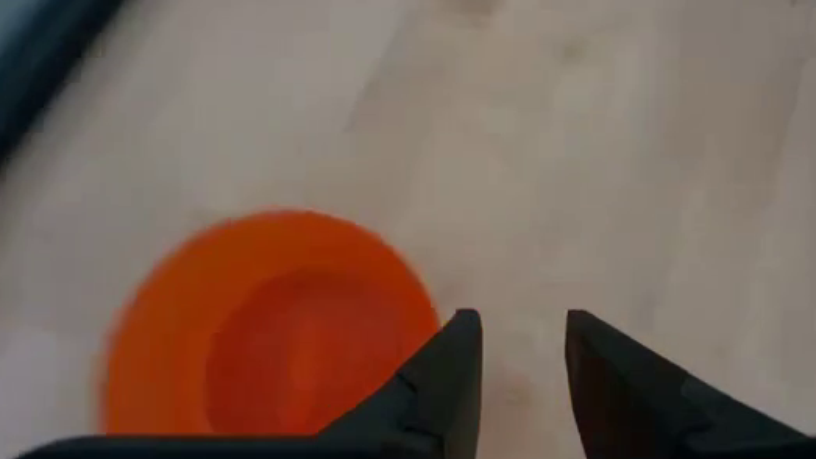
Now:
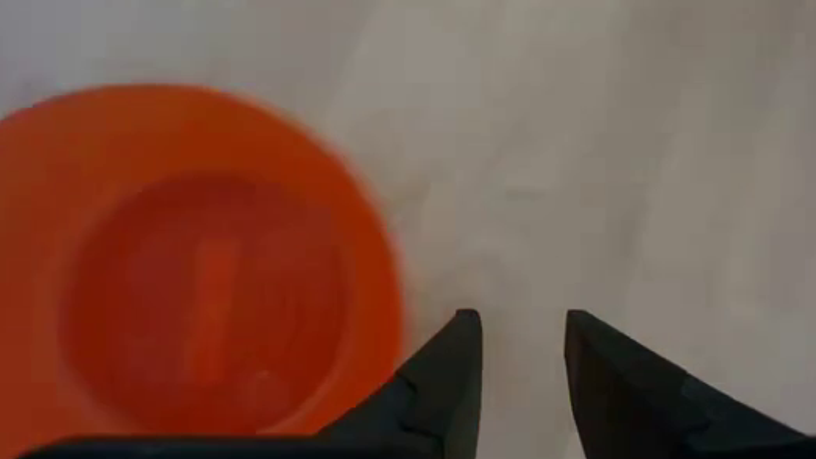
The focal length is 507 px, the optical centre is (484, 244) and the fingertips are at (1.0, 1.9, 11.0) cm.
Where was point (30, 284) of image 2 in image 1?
[187, 354]
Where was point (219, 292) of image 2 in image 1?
[314, 359]
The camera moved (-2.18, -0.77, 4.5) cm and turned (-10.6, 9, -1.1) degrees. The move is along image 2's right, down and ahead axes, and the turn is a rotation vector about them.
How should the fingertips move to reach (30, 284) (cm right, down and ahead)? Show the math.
Match in image 1: (187, 354)
Lens distortion: too large to triangulate
Estimated depth ≈ 14.7 cm
Right of the camera ≈ -13.4 cm
Down from the camera ≈ 1.2 cm
Offset = (right, down, depth) - fingertips = (-13.4, 1.2, 14.7) - (1.0, 1.9, 11.0) = (-14.4, -0.7, 3.7) cm
Between the fingers? no
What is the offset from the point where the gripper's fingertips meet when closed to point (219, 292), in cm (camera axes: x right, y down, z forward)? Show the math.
Match in image 1: (314, 359)
Lens distortion: small
Corrected for the turn = (314, 359) rotated by (10.6, -9, 1.1) degrees = (224, 263)
Disparity in y = 263 - 292 = -29 px
Pixels from centre = 263 - 244 = 19 px
Depth = (focal length * move down - pixels from centre * move ahead) / disparity = (507 * (-0.77) - 19 * 4.5) / (-29) = (-390.39 - 85.5) / (-29) = -475.89 / (-29) = 16.4 cm
Right of the camera = (x - centre x) * depth / focal length = (219 - 484) * 16.4 / 507 = -8.6 cm
Down from the camera = (y - centre y) * depth / focal length = (292 - 244) * 16.4 / 507 = 1.6 cm
Offset = (right, down, depth) - fingertips = (-8.6, 1.6, 16.4) - (1.0, 1.9, 11.0) = (-9.6, -0.3, 5.4) cm
Between the fingers? no
